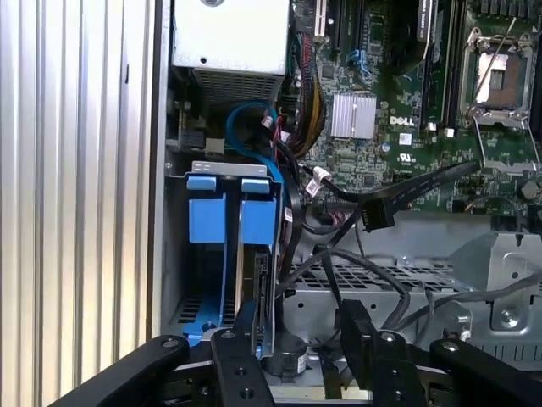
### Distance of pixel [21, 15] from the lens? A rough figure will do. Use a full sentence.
Pixel [21, 15] has a depth from the camera of 32cm.

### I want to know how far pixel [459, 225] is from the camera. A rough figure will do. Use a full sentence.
As far as I can tell, pixel [459, 225] is 37cm from the camera.

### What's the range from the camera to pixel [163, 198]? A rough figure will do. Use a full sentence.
The camera's distance to pixel [163, 198] comes out to 18cm.

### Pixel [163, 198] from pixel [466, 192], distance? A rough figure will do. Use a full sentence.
Pixel [163, 198] and pixel [466, 192] are 32cm apart.

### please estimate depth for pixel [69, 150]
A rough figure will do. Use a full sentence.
Pixel [69, 150] lies at roughly 33cm from the camera.

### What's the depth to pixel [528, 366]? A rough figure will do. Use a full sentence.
The depth of pixel [528, 366] is 29cm.

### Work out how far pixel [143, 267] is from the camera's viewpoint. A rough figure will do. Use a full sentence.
From the viewpoint of this photo, pixel [143, 267] is 35cm away.

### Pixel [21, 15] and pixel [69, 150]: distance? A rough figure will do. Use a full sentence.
A straight line from pixel [21, 15] to pixel [69, 150] would be 13cm long.

